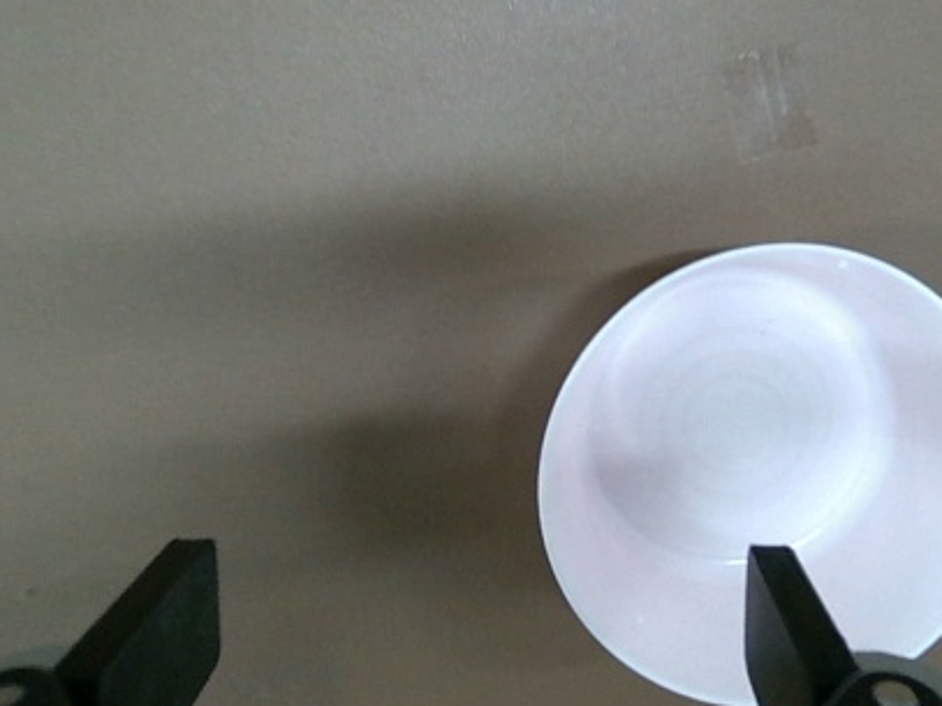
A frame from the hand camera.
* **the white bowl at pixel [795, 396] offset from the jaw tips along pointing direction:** 4 in
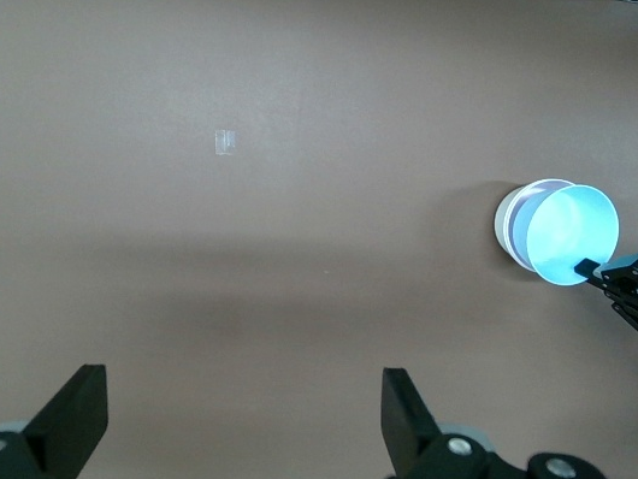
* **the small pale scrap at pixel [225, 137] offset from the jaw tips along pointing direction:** 17 in
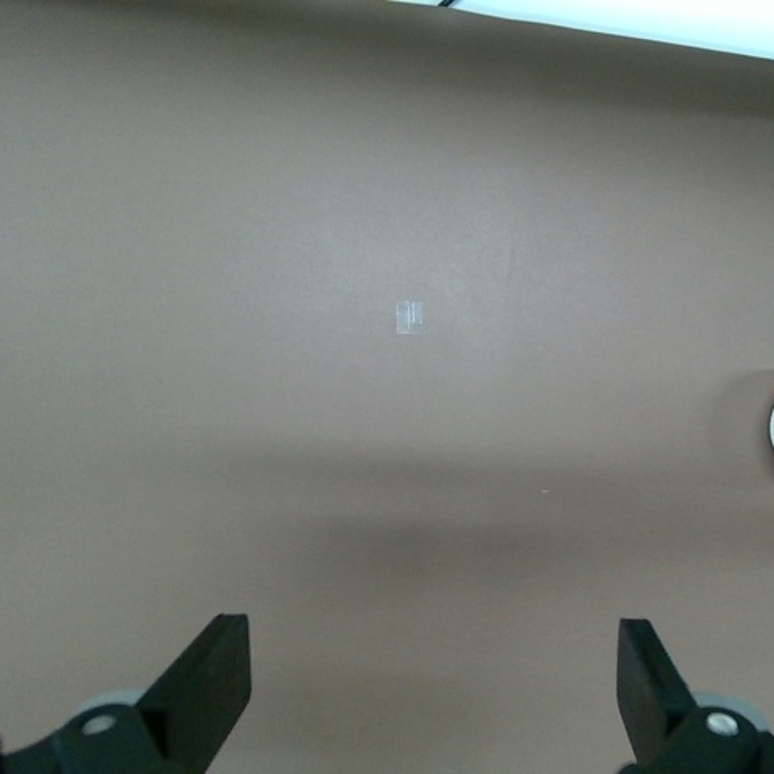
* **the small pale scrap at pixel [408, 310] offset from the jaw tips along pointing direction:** 17 in
